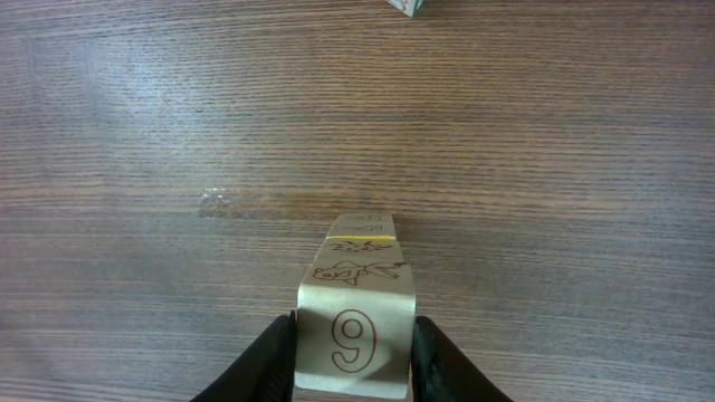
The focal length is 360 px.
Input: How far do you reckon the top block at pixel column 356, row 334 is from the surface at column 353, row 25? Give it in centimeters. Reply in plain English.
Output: A straight line from the top block at pixel column 356, row 334 to the surface at column 353, row 25 would be 16.7cm long.
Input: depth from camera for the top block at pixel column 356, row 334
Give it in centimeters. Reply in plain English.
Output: The top block at pixel column 356, row 334 has a depth from the camera of 9.2cm.
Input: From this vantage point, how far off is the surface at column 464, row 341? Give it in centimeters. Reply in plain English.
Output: The camera sees the surface at column 464, row 341 at a depth of 21.8cm.
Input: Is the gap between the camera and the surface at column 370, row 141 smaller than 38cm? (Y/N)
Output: Y
